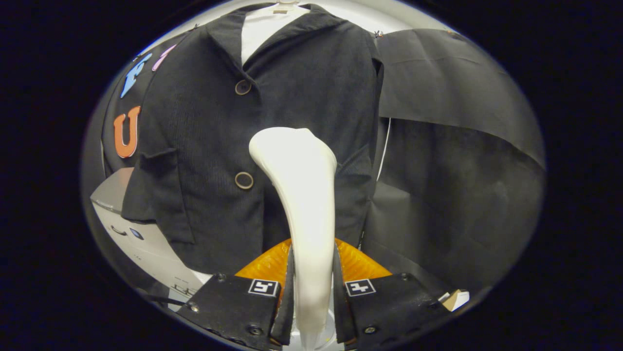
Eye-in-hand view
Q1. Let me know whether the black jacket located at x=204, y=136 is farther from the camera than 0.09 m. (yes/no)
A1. Yes.

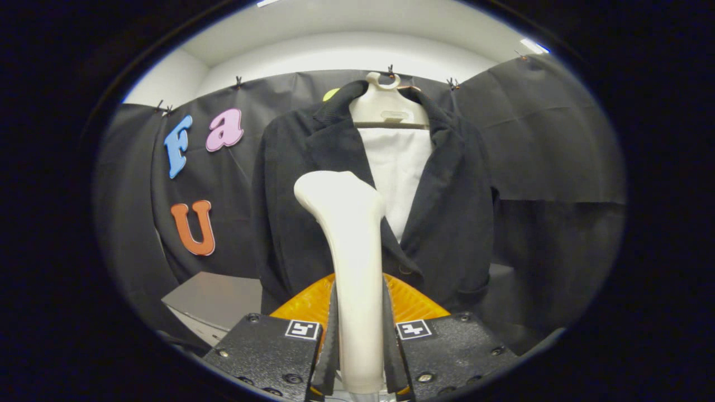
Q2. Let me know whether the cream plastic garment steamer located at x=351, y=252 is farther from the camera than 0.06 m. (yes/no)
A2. Yes.

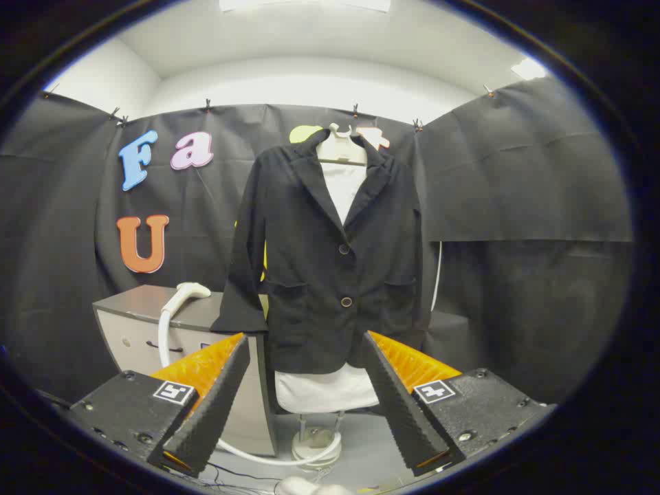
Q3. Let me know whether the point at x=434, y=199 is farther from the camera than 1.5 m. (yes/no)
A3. No.

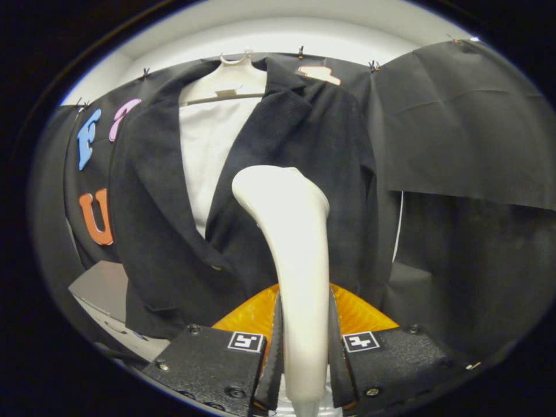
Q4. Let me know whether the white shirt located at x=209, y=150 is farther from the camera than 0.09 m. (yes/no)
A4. Yes.

